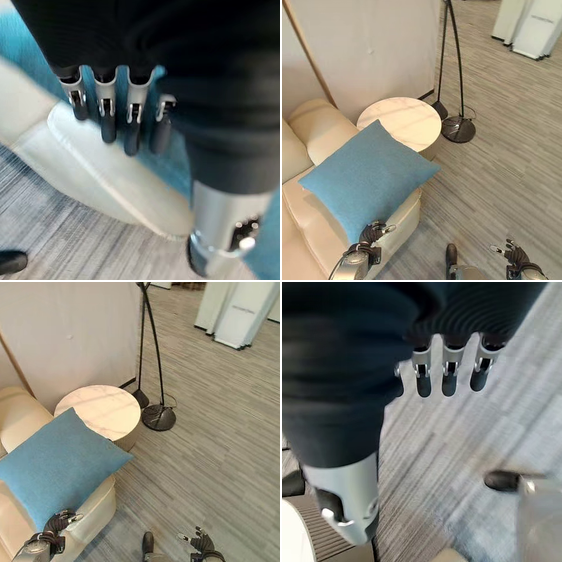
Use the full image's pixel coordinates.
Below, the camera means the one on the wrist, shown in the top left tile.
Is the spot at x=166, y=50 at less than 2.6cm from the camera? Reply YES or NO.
NO.
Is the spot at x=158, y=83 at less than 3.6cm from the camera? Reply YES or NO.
NO.
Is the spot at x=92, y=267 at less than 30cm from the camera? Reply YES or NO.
NO.
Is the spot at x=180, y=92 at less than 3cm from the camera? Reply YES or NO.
NO.
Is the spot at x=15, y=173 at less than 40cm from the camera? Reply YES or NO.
NO.
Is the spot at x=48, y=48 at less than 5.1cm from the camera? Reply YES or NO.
NO.
